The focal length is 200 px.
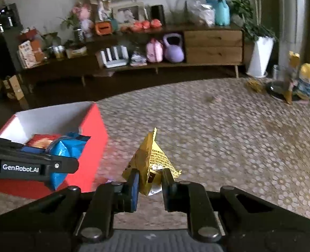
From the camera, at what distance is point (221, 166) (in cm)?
38.6

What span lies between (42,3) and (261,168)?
2628 millimetres

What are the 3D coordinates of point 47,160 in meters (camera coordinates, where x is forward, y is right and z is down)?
(0.165, -0.099, 0.032)

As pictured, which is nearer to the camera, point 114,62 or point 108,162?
point 108,162

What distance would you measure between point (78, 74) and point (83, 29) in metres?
0.485

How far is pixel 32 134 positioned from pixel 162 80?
1.461m

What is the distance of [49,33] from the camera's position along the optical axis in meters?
2.010

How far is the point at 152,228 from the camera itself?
30.2 centimetres

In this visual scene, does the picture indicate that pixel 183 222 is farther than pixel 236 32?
No

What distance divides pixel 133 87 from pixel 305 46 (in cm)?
164.9

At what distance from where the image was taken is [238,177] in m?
0.357

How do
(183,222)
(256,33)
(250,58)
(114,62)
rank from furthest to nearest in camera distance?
(114,62) → (250,58) → (256,33) → (183,222)

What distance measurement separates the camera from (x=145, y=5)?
1747 millimetres

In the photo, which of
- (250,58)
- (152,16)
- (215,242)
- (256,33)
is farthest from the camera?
(152,16)

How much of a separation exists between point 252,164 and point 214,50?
1.455 meters

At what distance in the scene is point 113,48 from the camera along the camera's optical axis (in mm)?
1901

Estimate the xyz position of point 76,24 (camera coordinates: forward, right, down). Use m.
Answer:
(1.831, -0.836, -1.089)

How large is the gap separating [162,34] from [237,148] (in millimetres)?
1548

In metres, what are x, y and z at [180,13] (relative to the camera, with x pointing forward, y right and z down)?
(1.755, 0.256, -1.120)

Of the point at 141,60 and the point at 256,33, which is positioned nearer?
the point at 256,33

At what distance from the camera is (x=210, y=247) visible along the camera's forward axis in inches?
2.02

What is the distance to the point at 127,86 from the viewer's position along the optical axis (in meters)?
1.880

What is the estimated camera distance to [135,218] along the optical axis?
0.320 metres
